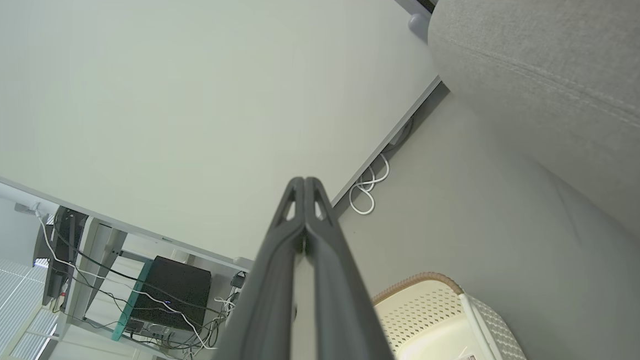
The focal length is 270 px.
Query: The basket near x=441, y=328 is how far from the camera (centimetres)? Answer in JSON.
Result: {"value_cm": 50.3}
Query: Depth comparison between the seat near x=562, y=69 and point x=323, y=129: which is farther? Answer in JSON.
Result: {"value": "point x=323, y=129"}
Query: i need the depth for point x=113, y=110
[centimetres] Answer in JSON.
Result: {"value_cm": 63.2}
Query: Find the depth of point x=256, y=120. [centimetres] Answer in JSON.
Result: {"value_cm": 70.4}
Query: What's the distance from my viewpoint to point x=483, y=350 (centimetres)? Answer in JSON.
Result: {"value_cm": 31.4}
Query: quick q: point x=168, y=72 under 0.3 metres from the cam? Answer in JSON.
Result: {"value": false}
